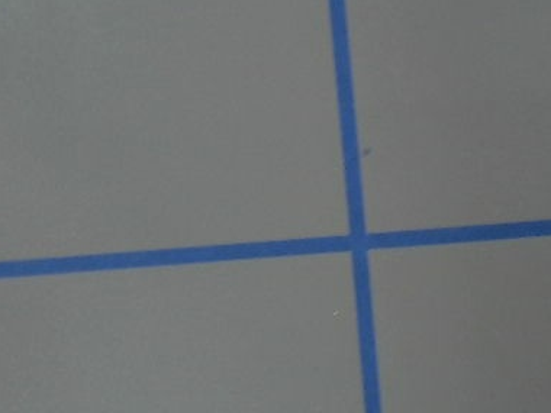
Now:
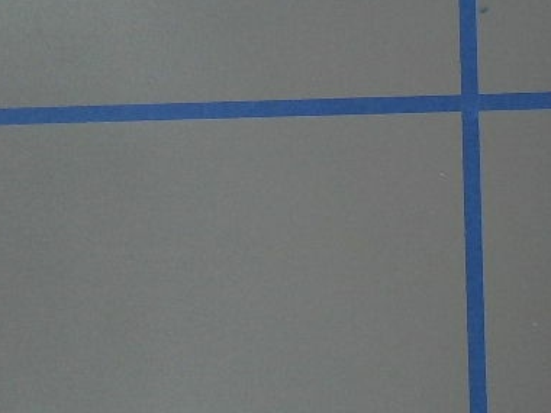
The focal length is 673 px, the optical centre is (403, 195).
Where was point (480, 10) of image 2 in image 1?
[364, 154]
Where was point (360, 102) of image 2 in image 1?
[252, 246]
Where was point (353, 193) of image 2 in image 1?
[250, 335]
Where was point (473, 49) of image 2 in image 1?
[359, 191]
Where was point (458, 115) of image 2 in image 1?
[349, 254]
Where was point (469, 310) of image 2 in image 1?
out of view
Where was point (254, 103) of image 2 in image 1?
[148, 253]
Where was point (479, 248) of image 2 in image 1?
[374, 380]
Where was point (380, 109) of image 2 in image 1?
[273, 253]
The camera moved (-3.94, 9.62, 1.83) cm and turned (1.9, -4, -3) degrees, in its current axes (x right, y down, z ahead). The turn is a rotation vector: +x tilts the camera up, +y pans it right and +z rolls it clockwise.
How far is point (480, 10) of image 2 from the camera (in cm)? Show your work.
In image 1: (364, 154)
Lens distortion: small
Corrected for the turn = (364, 154) rotated by (-1.9, 4, 3) degrees = (413, 176)
Parallax in y = 176 - 10 = 166 px
Pixels from centre = 176 - 195 = -19 px
Depth = (focal length * move down - pixels from centre * move ahead) / parallax = (673 * 9.62 - (-19) * 1.83) / 166 = (6474.26 - (-34.77)) / 166 = 6509.03 / 166 = 39.2 cm
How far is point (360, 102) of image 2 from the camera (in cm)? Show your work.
In image 1: (252, 246)
Lens distortion: small
Corrected for the turn = (252, 246) rotated by (-1.9, 4, 3) degrees = (297, 261)
Parallax in y = 261 - 102 = 159 px
Pixels from centre = 261 - 195 = 66 px
Depth = (focal length * move down - pixels from centre * move ahead) / parallax = (673 * 9.62 - 66 * 1.83) / 159 = (6474.26 - 120.78) / 159 = 6353.48 / 159 = 40.0 cm
